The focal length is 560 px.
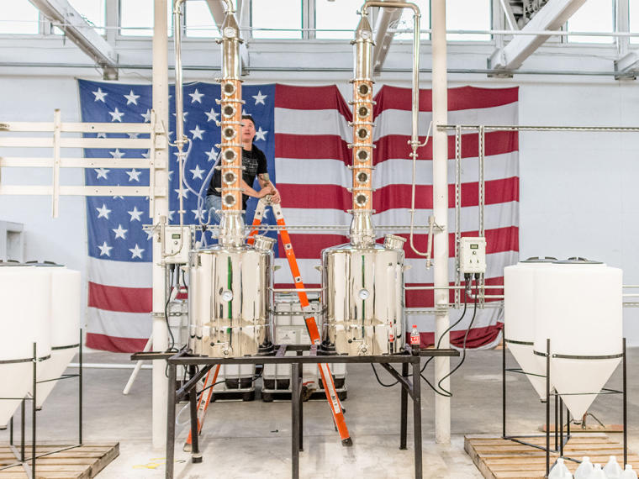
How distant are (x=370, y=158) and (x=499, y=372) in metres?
3.68

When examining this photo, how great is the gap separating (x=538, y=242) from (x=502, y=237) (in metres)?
0.77

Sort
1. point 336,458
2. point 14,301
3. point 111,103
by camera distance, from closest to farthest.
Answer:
point 14,301 < point 336,458 < point 111,103

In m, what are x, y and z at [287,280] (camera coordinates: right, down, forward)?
(-0.38, 0.50, 6.78)

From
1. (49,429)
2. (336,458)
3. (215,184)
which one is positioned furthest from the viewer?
(215,184)

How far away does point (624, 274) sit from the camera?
24.7 ft

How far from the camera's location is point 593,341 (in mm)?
2926

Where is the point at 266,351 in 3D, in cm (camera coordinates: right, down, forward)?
(-28, 61, 303)

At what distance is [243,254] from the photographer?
9.71ft

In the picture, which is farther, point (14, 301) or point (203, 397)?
point (203, 397)

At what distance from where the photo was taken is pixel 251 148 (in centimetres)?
613

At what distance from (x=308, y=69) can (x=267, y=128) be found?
45.5 inches

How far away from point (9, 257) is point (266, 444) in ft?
16.1

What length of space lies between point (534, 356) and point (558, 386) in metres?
0.19

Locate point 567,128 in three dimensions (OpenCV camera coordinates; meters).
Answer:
(1.68, -0.75, 3.77)

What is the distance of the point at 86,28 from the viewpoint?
6297 millimetres

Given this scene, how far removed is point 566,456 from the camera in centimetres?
324

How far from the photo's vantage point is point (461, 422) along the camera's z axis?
4.21 metres

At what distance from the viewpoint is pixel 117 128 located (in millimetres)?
3627

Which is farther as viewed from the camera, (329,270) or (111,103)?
(111,103)

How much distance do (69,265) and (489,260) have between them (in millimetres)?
5426

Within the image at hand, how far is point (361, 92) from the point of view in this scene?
324 cm

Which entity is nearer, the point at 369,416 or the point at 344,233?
the point at 369,416
